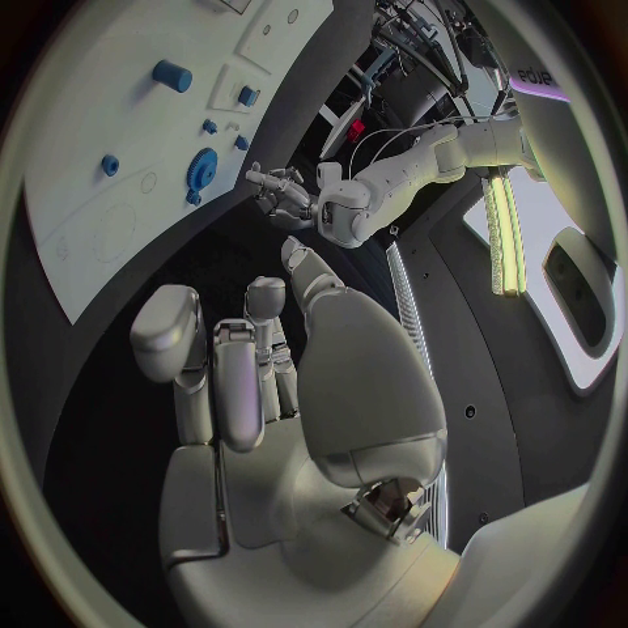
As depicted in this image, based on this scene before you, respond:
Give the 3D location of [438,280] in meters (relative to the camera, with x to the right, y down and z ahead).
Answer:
(1.468, -0.302, 1.670)

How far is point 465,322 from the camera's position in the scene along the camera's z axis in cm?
120.1

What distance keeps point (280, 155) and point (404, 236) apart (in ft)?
9.41

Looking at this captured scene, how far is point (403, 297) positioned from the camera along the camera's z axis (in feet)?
6.64

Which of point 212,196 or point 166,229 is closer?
point 166,229

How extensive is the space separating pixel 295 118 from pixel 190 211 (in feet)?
1.23

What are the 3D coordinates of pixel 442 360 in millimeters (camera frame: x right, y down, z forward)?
(1155, 322, 1250)

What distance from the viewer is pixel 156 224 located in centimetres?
19.1

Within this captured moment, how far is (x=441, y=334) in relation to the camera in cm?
137.5

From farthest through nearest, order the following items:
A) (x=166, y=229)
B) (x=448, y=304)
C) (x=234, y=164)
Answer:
(x=448, y=304) > (x=234, y=164) > (x=166, y=229)

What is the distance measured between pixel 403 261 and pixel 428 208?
3.353 ft

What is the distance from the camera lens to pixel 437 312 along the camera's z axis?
151.8cm

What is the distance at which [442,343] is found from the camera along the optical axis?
132.2cm

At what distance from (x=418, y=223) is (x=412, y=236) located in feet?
0.91

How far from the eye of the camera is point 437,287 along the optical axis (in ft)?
5.40

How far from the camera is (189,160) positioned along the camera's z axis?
17.9cm

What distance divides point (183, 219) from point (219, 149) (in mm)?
127

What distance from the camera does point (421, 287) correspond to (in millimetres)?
1868

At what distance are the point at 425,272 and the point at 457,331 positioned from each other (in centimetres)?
86.9

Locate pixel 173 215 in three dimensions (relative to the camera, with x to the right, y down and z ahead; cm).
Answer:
(-22.0, -12.9, 22.0)

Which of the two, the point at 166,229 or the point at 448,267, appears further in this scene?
the point at 448,267

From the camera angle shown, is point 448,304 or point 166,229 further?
point 448,304

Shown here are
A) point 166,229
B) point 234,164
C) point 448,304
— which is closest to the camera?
point 166,229
